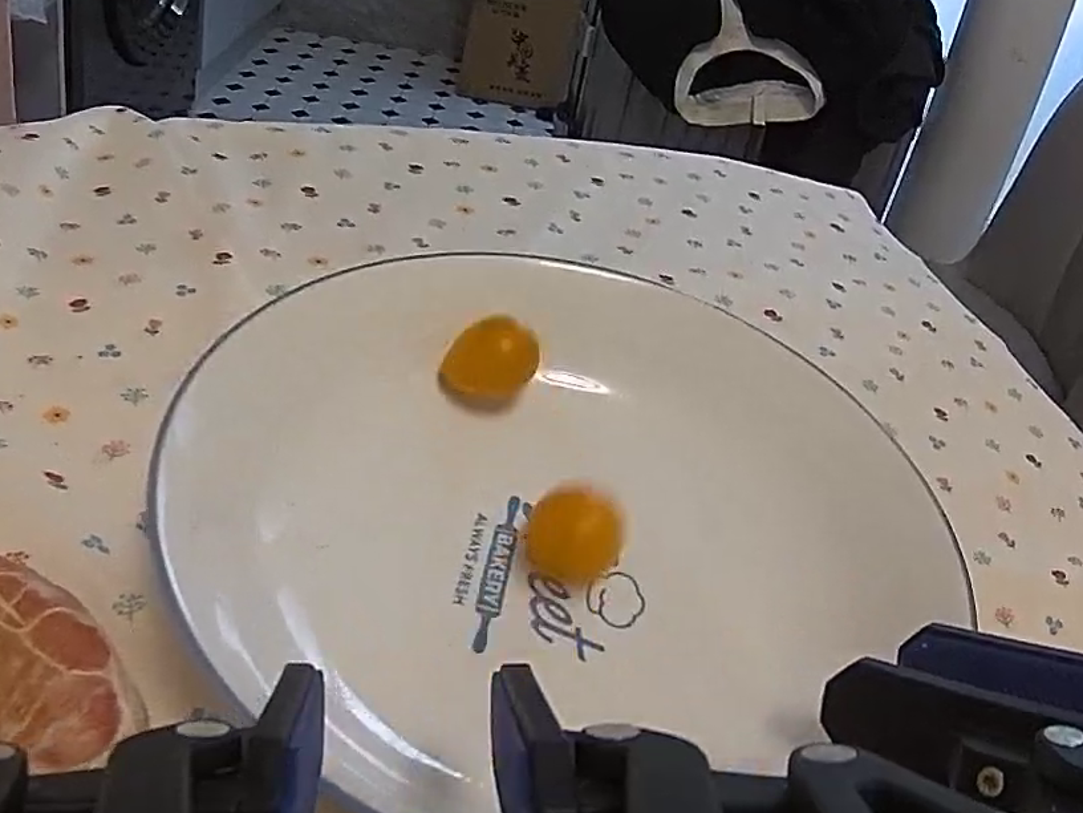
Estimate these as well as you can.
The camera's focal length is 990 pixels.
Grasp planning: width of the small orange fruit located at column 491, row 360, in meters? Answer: around 0.029 m
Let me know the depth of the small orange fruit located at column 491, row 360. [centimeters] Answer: around 28.9 cm
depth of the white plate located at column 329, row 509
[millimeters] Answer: around 258 mm
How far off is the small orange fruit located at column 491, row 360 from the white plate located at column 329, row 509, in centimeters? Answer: around 6.9 cm
